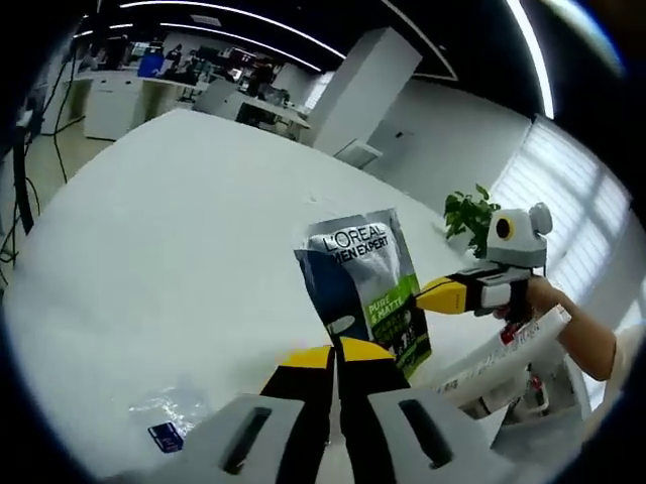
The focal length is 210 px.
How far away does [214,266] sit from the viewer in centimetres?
20.2

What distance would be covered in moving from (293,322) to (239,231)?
139mm

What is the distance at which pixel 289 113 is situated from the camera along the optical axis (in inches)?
88.51

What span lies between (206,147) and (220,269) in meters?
0.366

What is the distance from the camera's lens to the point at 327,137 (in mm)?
2543

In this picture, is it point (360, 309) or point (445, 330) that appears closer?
point (360, 309)

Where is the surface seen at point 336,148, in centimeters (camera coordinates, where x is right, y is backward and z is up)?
(11.7, -272.5, 127.3)

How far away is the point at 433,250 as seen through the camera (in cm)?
66.2

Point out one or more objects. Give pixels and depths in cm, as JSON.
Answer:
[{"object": "white table", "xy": [151, 262], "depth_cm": 15.7}]

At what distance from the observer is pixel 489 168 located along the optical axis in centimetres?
191.4

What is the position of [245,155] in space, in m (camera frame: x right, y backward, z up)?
(-0.207, -0.479, 0.217)

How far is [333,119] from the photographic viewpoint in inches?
93.65

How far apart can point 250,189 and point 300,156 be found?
1.351 ft

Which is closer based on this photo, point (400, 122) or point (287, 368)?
point (287, 368)

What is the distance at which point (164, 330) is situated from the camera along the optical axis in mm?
123

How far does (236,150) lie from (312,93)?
18.608 ft

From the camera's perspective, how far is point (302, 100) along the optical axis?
4810 mm

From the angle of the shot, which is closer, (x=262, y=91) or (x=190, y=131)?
(x=190, y=131)
